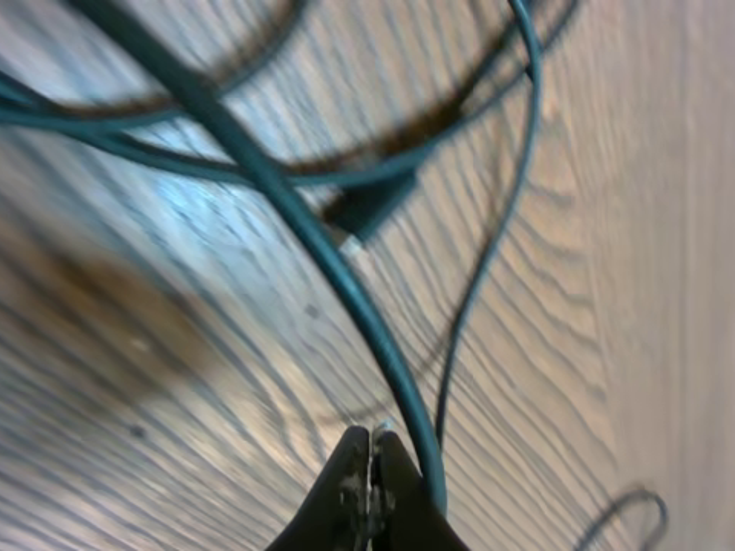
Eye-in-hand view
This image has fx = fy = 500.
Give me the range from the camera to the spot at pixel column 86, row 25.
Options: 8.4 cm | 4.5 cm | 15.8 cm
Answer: 8.4 cm
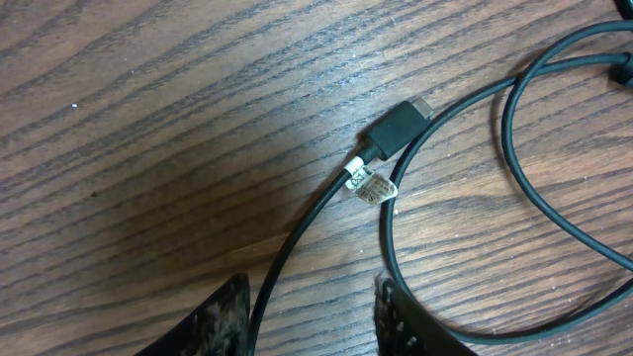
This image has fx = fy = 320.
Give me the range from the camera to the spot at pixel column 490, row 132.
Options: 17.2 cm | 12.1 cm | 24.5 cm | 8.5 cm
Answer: 12.1 cm
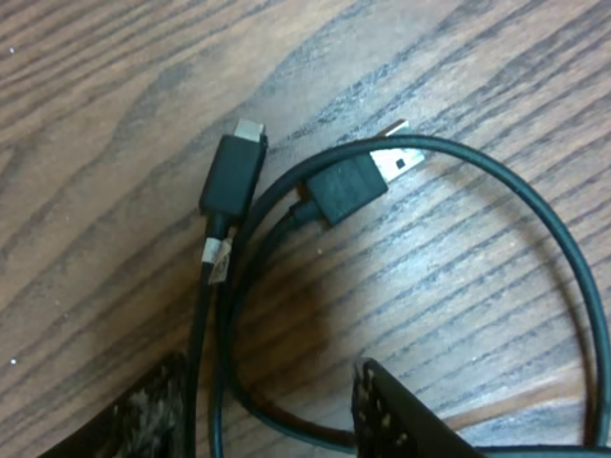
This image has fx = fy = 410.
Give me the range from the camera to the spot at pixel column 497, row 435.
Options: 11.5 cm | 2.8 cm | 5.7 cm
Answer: 11.5 cm
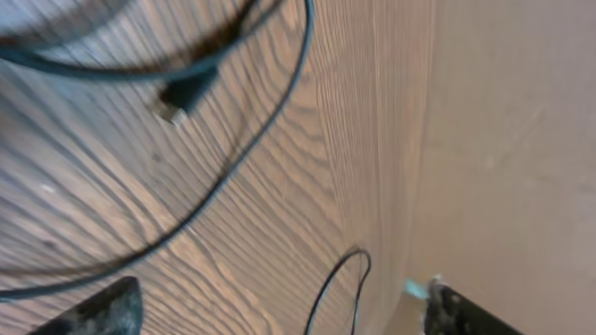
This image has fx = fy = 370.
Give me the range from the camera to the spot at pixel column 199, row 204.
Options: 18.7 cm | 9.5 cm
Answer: 18.7 cm
